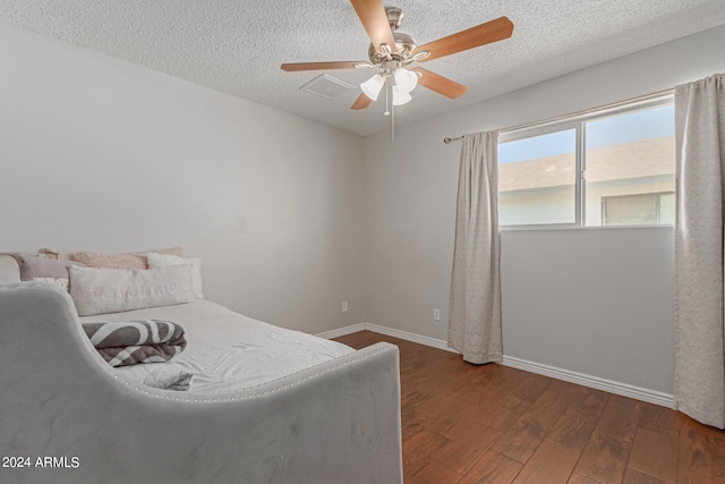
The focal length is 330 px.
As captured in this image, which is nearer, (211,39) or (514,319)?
(211,39)

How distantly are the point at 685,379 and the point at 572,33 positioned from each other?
225 centimetres

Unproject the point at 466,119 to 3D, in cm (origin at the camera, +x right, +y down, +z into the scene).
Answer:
(100, -119, 323)

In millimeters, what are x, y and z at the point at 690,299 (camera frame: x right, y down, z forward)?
(2012, 355, 2043)

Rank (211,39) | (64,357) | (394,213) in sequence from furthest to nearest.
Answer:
1. (394,213)
2. (211,39)
3. (64,357)

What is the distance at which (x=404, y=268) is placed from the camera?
3.77m

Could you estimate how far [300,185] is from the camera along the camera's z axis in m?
3.51

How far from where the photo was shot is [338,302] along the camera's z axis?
386 centimetres

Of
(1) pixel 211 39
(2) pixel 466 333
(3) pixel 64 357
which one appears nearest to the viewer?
(3) pixel 64 357

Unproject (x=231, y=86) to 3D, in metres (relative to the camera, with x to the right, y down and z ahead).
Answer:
(-1.10, -1.31, 2.81)

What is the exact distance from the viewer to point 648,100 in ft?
7.48

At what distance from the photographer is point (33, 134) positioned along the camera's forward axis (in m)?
2.08

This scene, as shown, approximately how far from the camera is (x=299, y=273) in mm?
3498

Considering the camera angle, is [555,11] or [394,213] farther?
[394,213]

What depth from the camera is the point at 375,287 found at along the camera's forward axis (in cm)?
409

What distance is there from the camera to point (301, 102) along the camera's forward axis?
10.3ft

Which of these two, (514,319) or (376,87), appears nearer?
(376,87)

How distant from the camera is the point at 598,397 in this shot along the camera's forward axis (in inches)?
91.2

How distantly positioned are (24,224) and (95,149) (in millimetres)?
642

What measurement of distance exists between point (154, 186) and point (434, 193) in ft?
8.26

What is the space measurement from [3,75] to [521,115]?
3621mm

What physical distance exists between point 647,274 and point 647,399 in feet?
2.75

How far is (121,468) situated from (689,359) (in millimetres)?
2837
